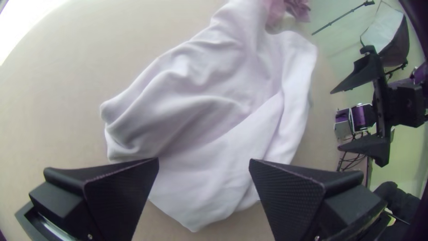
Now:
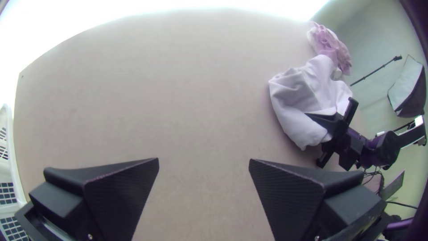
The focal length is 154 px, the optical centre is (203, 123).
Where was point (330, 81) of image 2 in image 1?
[266, 41]
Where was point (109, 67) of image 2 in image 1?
out of view
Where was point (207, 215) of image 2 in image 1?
out of view
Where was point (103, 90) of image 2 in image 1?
out of view
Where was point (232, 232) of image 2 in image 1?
out of view
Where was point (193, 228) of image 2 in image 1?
out of view
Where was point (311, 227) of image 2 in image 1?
on the gripper
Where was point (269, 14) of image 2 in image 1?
out of view
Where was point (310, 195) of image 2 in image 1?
on the gripper
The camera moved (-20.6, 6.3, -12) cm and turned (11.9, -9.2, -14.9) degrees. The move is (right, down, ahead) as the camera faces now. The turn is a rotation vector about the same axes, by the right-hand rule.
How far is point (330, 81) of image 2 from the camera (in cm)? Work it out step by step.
Same point in image 1: (266, 41)
Lens distortion: too large to triangulate
Depth by eye ≈ 31.0 cm
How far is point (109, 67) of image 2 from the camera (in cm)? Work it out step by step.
Same point in image 1: out of view, so can't triangulate
Depth by eye ≈ 21.1 cm
